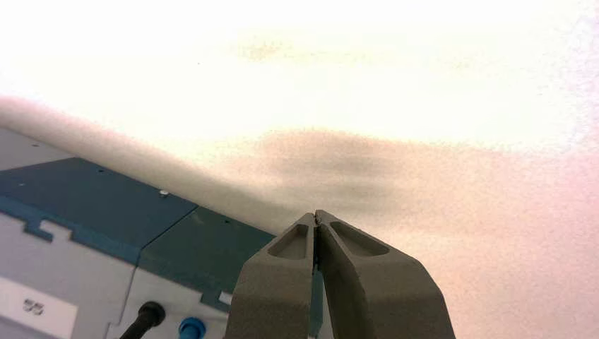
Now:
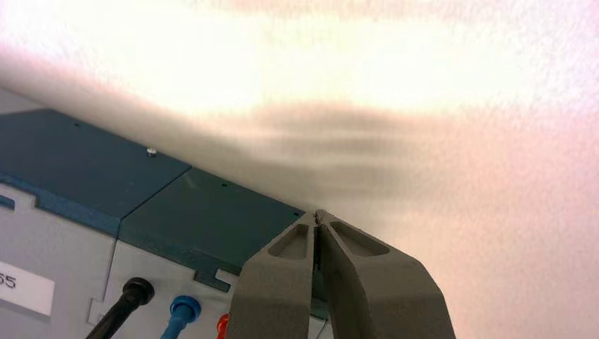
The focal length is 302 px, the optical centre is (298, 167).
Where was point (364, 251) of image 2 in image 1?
on the gripper
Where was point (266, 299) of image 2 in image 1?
on the gripper
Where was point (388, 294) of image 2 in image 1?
on the gripper
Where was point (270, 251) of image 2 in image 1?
on the gripper
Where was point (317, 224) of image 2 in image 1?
on the gripper
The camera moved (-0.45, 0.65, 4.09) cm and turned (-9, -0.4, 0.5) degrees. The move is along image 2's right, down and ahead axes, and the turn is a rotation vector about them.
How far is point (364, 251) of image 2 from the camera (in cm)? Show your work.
Match in image 1: it moves with the camera, so can't triangulate
Depth by eye ≈ 9.4 cm
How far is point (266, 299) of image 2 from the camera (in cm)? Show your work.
Match in image 1: it moves with the camera, so can't triangulate
Depth by eye ≈ 7.0 cm
